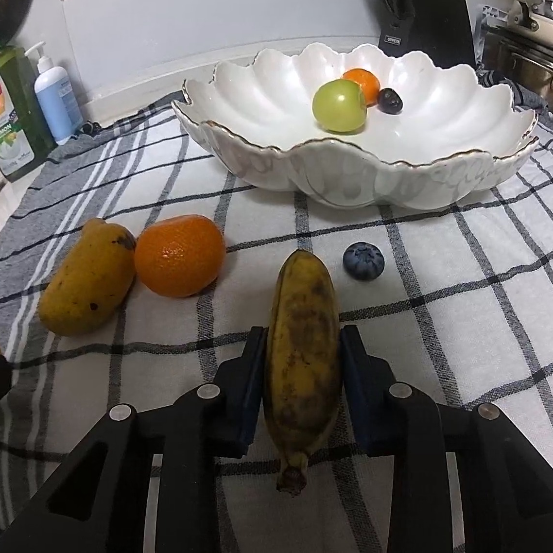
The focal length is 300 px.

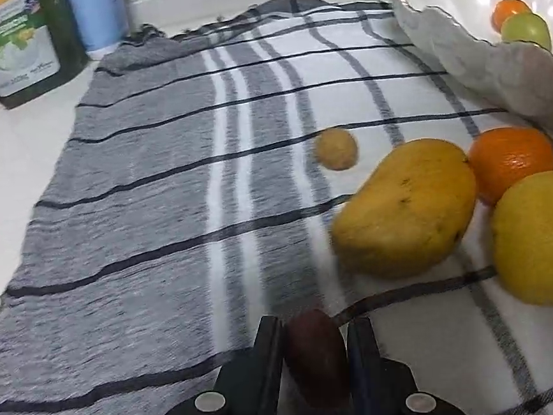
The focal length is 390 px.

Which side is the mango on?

right

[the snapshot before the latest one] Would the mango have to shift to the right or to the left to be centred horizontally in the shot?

right

